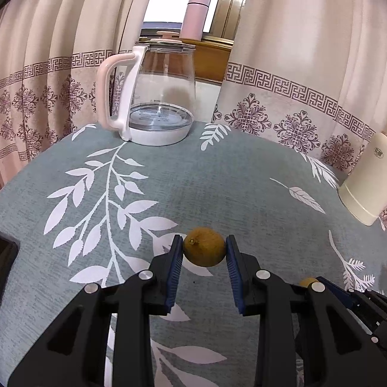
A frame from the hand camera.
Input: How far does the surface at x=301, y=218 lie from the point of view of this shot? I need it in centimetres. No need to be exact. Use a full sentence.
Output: In camera coordinates, the surface at x=301, y=218 has a depth of 23 centimetres.
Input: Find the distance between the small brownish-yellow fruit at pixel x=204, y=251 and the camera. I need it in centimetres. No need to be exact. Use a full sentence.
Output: The distance between the lens and the small brownish-yellow fruit at pixel x=204, y=251 is 11 centimetres.
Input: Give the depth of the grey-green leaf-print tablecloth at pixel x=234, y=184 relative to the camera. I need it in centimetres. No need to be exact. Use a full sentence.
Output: Along the camera's viewing axis, the grey-green leaf-print tablecloth at pixel x=234, y=184 is 26 centimetres out.
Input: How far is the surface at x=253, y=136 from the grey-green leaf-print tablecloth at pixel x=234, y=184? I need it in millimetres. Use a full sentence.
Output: The surface at x=253, y=136 and the grey-green leaf-print tablecloth at pixel x=234, y=184 sit about 222 millimetres from each other.
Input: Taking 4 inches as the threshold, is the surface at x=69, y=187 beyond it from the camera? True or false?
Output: true
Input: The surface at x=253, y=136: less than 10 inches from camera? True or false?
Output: false
